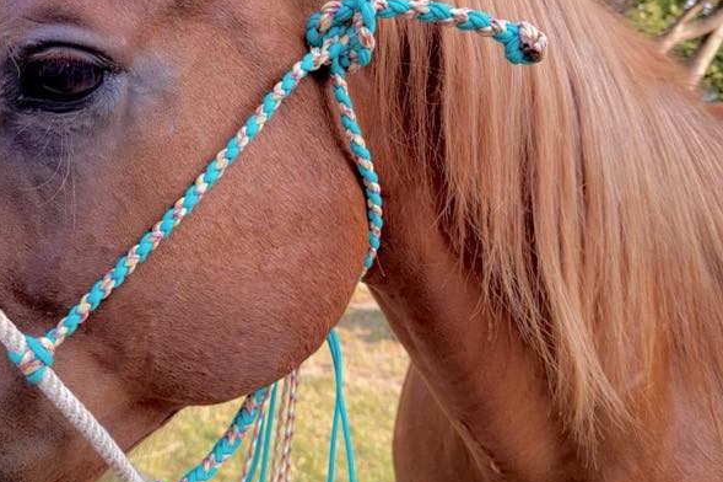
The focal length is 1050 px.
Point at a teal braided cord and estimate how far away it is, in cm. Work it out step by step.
Position in the image: (165, 223)
Endpoints: (25, 376), (320, 54)
Apparent size = √((320 − 25)² + (376 − 54)²) = 437 px
Actual size ≈ 24.8 cm
Depth = focal length × actual size / apparent size = 1050 × 24.8 / 437 = 59.6 cm
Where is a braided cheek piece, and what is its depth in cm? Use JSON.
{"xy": [333, 52], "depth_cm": 63.2}
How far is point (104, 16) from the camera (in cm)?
59.7
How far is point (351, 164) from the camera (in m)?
0.655
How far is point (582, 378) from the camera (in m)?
0.695
